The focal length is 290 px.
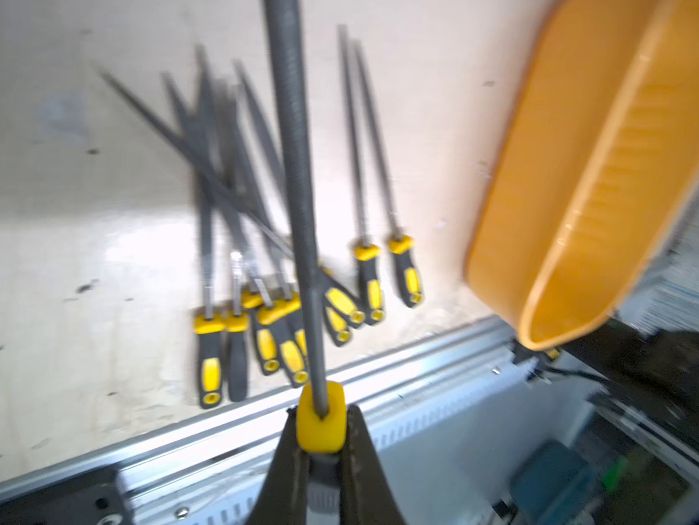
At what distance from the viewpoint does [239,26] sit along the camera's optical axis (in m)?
0.12

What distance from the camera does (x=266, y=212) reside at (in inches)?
6.18

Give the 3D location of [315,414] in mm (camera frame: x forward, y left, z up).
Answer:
(83, 10, -40)

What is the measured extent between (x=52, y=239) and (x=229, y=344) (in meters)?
0.10

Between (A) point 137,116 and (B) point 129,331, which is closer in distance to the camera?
(A) point 137,116

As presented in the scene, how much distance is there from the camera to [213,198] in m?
0.14

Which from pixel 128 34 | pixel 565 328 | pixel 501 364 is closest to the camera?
pixel 128 34

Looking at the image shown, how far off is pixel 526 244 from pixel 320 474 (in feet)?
0.62

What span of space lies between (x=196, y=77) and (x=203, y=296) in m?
0.10

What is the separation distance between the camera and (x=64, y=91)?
0.333 feet

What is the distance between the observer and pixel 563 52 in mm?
184

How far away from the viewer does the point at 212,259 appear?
0.15m

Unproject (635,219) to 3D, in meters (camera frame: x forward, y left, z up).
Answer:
(0.274, -0.248, 0.036)

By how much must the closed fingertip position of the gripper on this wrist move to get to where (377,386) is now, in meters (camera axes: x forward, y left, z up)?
(0.177, -0.031, -0.058)

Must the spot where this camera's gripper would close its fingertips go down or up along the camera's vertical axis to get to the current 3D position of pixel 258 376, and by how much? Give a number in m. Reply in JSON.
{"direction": "down", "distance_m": 0.026}

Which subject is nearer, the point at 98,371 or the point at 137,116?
the point at 137,116

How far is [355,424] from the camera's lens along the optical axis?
0.08 metres

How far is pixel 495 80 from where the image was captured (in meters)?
0.20

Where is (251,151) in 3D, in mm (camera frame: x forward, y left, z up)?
(142, 49, 52)

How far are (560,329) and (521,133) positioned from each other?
161 mm

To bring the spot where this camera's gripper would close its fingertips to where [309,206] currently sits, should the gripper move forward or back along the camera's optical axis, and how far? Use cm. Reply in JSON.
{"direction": "back", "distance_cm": 4.3}

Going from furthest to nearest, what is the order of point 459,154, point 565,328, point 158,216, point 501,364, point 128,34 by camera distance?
point 501,364
point 565,328
point 459,154
point 158,216
point 128,34

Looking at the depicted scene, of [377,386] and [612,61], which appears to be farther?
[377,386]

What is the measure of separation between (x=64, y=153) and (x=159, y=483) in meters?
0.21

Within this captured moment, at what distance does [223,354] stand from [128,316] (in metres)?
0.05

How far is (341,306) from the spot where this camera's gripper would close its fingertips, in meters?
0.09

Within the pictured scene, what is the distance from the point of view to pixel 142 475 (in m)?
0.19
